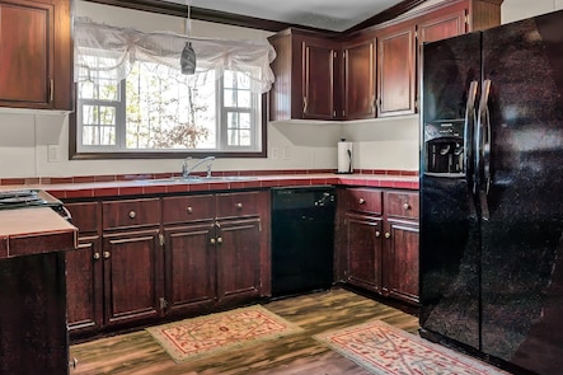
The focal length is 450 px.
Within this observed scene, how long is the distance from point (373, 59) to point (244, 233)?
72.2 inches

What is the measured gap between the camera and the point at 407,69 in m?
3.61

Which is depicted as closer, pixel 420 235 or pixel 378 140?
pixel 420 235

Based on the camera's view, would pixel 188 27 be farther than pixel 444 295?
Yes

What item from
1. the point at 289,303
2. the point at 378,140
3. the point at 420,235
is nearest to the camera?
the point at 420,235

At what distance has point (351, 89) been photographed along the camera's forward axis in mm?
4095

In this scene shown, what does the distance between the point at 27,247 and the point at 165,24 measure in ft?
9.52

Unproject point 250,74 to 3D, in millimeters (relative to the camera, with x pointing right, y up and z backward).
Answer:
(-270, 984, -3908)

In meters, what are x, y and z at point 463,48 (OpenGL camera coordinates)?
(0.99, 0.76, -2.58)

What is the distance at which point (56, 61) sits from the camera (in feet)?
9.01

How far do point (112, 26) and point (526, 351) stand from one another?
3.27 m

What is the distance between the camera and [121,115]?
3423mm

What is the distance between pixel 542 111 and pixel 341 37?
86.1 inches

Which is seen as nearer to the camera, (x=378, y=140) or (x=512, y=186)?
(x=512, y=186)

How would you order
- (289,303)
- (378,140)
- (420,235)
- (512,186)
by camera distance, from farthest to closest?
(378,140) → (289,303) → (420,235) → (512,186)

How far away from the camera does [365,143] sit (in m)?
4.36

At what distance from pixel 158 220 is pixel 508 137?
206cm

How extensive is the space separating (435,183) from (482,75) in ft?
2.10

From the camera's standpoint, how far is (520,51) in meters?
2.35

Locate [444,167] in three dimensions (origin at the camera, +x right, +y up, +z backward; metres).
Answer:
(0.92, 0.12, -2.70)

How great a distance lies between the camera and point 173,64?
3522 millimetres

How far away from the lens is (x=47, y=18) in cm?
270

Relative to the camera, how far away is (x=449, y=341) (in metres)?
2.78
